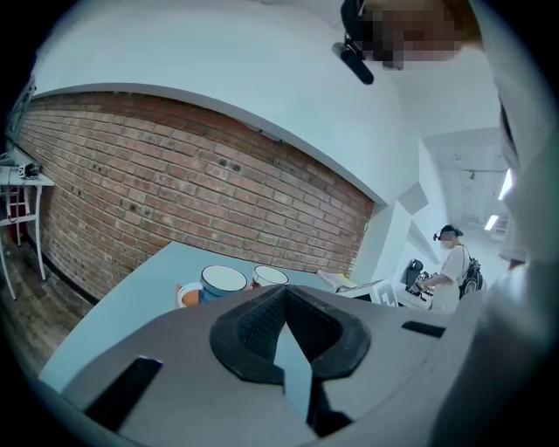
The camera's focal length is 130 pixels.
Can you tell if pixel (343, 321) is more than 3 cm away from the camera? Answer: Yes.
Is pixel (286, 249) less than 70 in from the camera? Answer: Yes.
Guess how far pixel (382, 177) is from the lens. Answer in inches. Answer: 30.6 in.
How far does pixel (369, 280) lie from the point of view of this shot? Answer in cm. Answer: 83.4 cm.
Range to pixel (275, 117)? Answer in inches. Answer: 19.2 in.
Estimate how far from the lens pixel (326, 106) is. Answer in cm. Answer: 55.6 cm.
